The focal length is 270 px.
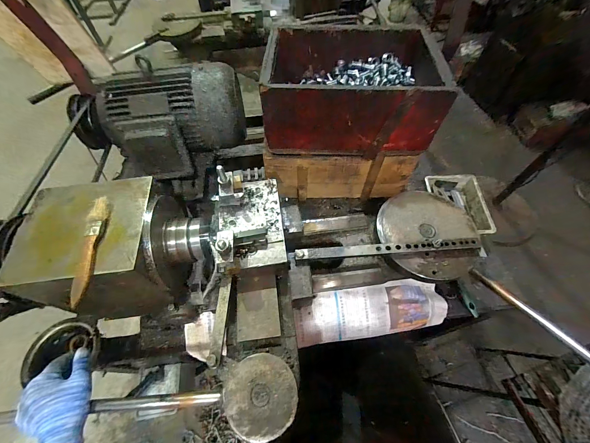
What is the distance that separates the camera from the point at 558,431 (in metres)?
0.515

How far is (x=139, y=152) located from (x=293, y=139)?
0.325 m

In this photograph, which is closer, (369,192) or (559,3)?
(369,192)

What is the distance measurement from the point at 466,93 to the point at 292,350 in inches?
91.89

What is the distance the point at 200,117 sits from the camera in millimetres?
570

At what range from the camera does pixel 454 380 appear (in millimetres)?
1135

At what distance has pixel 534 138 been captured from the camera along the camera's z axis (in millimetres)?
1765

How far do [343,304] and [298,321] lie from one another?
0.100 metres

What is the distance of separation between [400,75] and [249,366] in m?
0.638

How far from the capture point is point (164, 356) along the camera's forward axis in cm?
57.3

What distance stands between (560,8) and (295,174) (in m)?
1.755

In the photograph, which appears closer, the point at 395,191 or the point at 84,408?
the point at 84,408

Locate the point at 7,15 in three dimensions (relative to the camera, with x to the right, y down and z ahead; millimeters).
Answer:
(-620, -445, 555)

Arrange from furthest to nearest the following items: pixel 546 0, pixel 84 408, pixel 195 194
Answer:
pixel 546 0, pixel 195 194, pixel 84 408

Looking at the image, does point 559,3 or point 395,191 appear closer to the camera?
point 395,191

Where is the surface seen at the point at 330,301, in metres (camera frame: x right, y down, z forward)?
(0.073, 0.166, 0.552)

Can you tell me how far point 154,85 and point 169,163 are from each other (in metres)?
0.164

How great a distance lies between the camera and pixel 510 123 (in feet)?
5.824

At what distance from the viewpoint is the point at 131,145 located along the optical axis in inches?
21.25

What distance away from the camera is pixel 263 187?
1.676 feet

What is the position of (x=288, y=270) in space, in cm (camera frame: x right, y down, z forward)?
(-1.2, 8.7, 47.4)

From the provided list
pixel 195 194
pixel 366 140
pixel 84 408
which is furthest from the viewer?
pixel 195 194

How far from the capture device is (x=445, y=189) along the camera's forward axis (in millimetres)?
714
